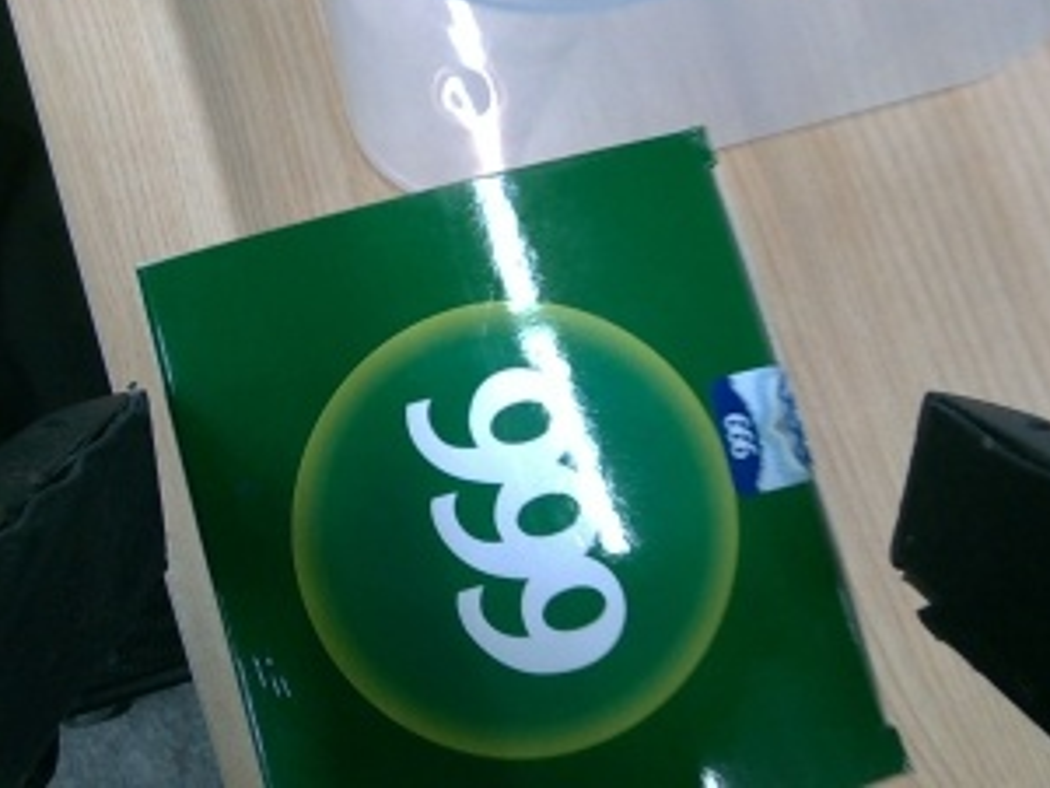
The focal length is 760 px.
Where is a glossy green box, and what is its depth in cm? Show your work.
Pixel: (523, 551)
Edges: (221, 595), (801, 446)
Apparent span = √((801 - 221)² + (595 - 446)²) = 599 px
True span ≈ 7.4 cm
Depth = focal length × true span / apparent span = 760 × 7.4 / 599 = 9.4 cm
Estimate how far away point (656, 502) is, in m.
0.094
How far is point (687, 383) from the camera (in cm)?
9.6
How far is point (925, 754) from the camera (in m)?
0.173
